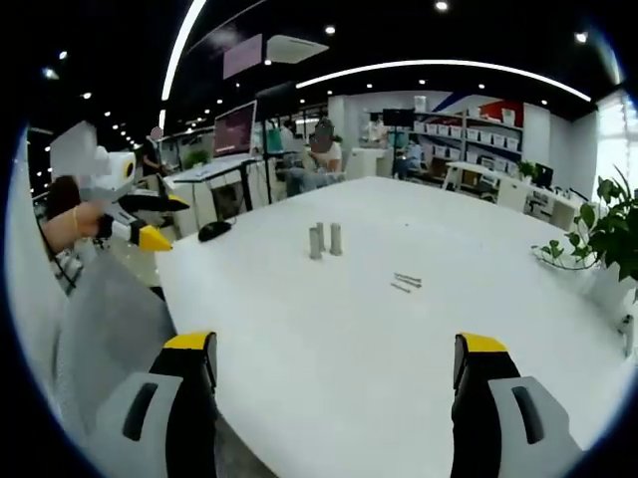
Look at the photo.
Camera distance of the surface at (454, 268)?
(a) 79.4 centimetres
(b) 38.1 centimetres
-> (b)
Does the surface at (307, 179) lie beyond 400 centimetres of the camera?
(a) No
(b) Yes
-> (a)
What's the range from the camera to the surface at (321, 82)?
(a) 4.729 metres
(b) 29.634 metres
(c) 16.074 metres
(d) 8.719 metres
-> (a)
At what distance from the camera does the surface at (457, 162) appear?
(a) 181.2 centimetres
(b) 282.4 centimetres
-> (b)
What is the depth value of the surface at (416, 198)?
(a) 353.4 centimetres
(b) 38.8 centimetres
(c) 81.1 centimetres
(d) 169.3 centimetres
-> (c)
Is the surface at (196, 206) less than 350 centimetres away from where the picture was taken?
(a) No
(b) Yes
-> (b)
